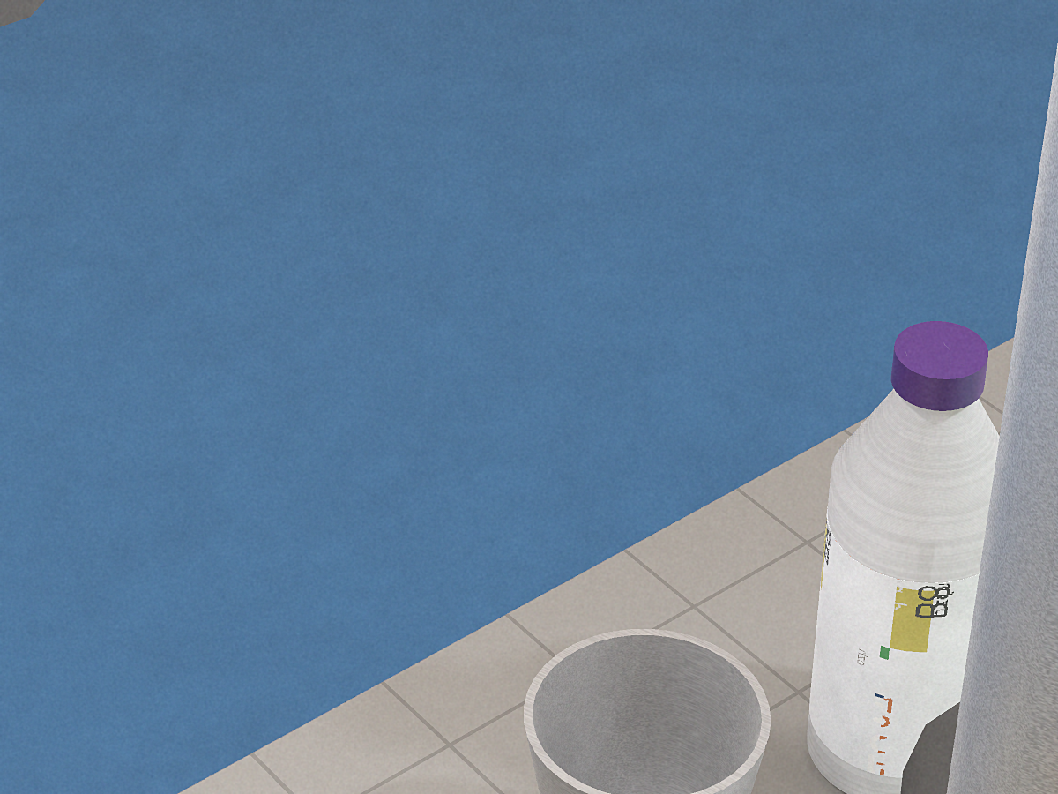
Need the closer of the bottle at (902, 561) and the spot at pixel (655, 203) to the camera. Answer: the bottle at (902, 561)
Quick one: the spot at pixel (987, 423) nearer the lens than the spot at pixel (923, 743)? (Y/N) Answer: N
Give me the depth of the spot at pixel (320, 758). Report lengths in inches. Answer: about 41.5 inches
dist the bottle at (902, 561) to the spot at pixel (633, 438), in inches? Answer: about 47.1 inches
Which is at a greater distance from the camera, the spot at pixel (683, 677) or the spot at pixel (633, 438)? Answer: the spot at pixel (633, 438)
